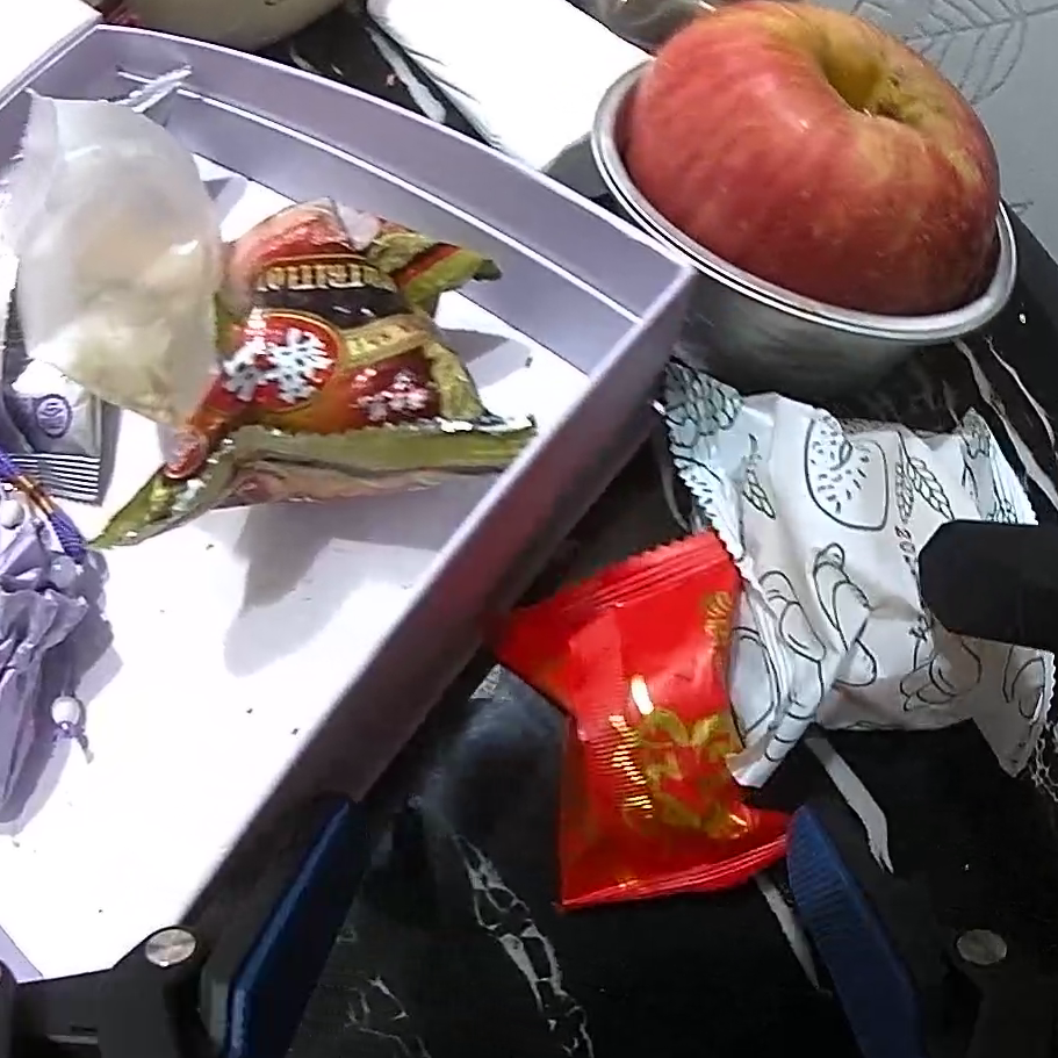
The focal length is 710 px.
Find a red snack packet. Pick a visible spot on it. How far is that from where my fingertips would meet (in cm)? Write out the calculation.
Where the fingertips would meet: pixel (566, 799), depth ≈ 13.1 cm
Red snack packet: pixel (653, 745), depth ≈ 12.3 cm
Ahead = object depth - fingertip depth = 12.3 - 13.1 = -0.8 cm
Right of the fingertips ≈ 1.5 cm
Down from the fingertips ≈ -1.2 cm
Distance = √(ahead² + right² + down²) = √((-0.8)² + 1.5² + (-1.2)²) = 2.1 cm
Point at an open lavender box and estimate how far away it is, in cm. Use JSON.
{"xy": [454, 549], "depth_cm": 10.1}
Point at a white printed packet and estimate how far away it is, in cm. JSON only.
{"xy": [850, 571], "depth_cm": 11.8}
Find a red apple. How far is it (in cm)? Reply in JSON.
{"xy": [804, 166], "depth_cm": 9.7}
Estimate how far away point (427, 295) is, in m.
0.14
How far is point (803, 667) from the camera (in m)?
0.12
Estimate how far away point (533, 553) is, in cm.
14.3
